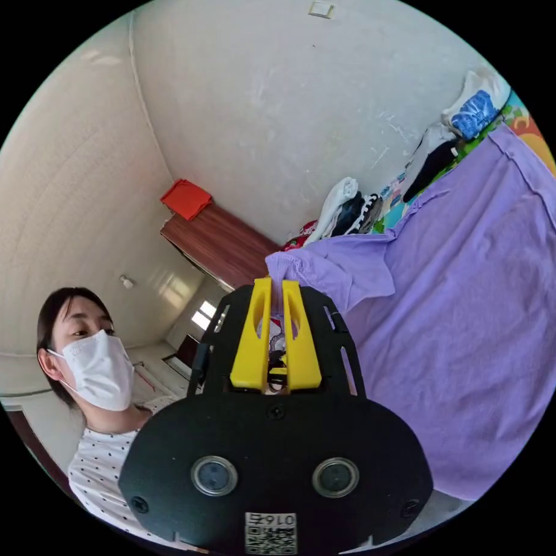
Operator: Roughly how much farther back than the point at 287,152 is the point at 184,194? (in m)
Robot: Around 0.92 m, I think.
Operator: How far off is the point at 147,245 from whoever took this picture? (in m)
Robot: Around 2.38 m.
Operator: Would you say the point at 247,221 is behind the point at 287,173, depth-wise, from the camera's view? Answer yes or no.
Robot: Yes.
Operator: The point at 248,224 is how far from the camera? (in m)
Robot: Around 2.12 m.
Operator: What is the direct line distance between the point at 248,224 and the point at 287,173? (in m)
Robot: They're about 1.05 m apart.
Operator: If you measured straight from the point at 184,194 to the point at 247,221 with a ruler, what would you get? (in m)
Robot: About 0.96 m apart.
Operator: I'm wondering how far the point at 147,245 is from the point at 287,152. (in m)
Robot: Estimated: 2.68 m.
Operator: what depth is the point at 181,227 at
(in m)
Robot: 1.91 m from the camera.
